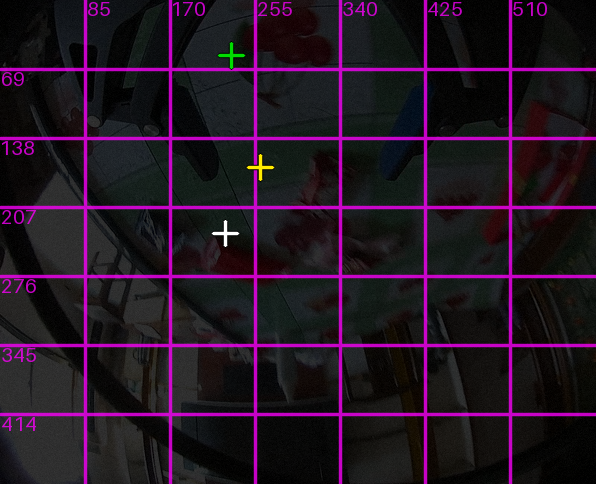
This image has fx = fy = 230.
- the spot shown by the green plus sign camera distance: 4.6 in.
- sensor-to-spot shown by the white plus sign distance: 9.8 in.
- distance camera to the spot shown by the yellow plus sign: 7.6 in.
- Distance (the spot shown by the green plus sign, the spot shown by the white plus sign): 7.3 in.
